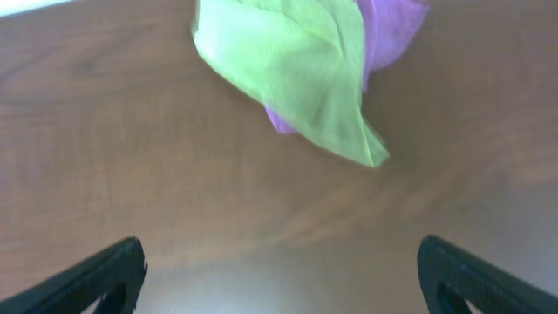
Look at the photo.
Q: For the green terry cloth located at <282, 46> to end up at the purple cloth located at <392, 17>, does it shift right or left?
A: Right.
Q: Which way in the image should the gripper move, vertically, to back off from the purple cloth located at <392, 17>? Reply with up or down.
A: Down.
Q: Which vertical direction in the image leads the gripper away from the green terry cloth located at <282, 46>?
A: Down.
